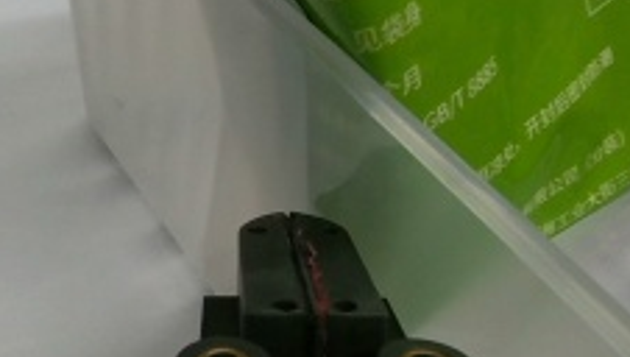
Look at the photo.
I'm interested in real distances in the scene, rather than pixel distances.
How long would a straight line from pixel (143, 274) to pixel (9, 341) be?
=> 3.8 centimeters
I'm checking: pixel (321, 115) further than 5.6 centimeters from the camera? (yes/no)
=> yes
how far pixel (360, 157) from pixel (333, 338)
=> 2.7 centimeters
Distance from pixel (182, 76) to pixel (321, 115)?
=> 4.4 centimeters
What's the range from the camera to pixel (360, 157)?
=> 8.6 centimeters
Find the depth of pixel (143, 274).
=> 15.8 centimeters
